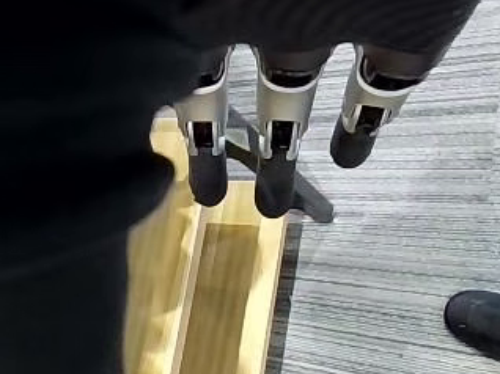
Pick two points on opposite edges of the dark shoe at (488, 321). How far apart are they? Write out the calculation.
True span ≈ 6.1 cm
Endpoints: (481, 350), (496, 294)
Span in pixels = √((496 − 481)² + (350 − 294)²) = 58 px
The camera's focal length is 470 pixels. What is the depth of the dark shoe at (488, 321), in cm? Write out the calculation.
Depth = focal length × true span / span in pixels = 470 × 6.1 / 58 = 49.4 cm
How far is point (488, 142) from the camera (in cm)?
53.8
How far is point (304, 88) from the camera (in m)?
0.118
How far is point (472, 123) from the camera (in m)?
0.550
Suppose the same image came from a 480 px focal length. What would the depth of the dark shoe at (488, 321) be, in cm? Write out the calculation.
Depth = focal length × true span / span in pixels = 480 × 6.1 / 58 = 50.5 cm
